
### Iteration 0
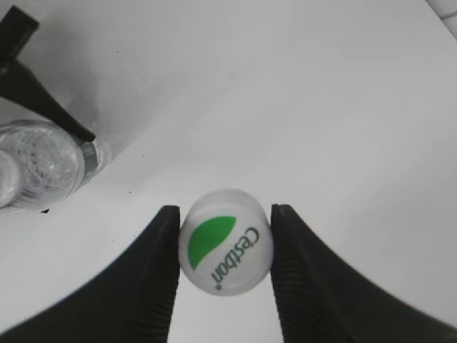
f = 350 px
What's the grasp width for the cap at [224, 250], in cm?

3.0 centimeters


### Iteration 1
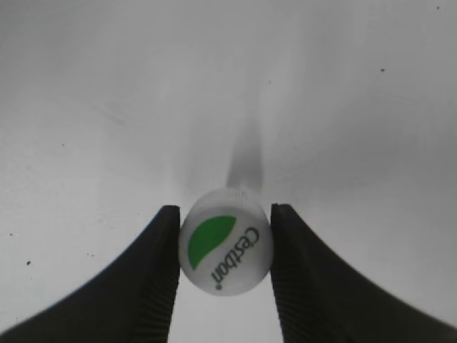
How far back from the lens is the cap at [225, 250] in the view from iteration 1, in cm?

10.8 centimeters

